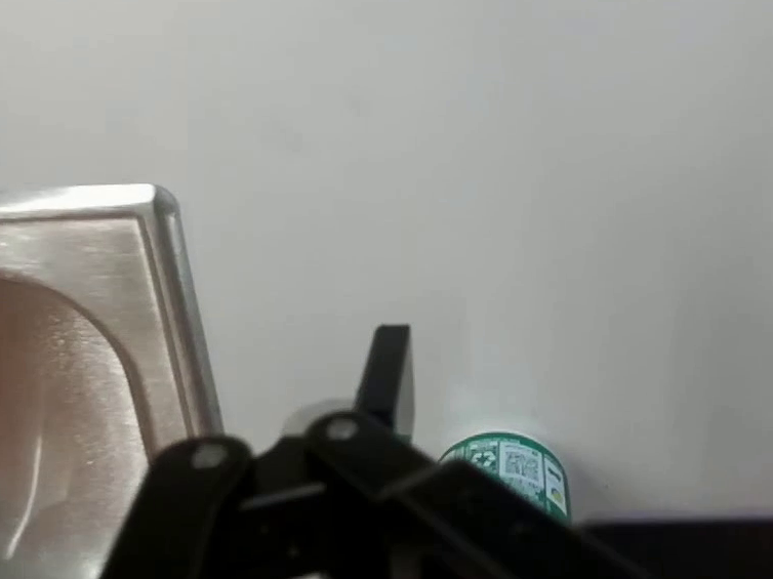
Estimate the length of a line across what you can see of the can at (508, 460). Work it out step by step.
Actual span ≈ 4.4 cm
Endpoints: (465, 438), (568, 490)
Apparent span = sqrt((568 - 465)^2 + (490 - 438)^2) = 115 px
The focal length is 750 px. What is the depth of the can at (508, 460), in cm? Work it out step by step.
Distance = focal length * actual span / apparent span = 750 * 4.4 / 115 = 28.7 cm
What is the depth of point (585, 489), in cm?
31.3
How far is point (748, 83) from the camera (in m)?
0.246
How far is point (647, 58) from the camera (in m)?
0.244
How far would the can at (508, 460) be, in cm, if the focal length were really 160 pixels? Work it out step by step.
Distance = focal length * actual span / apparent span = 160 * 4.4 / 115 = 6.1 cm
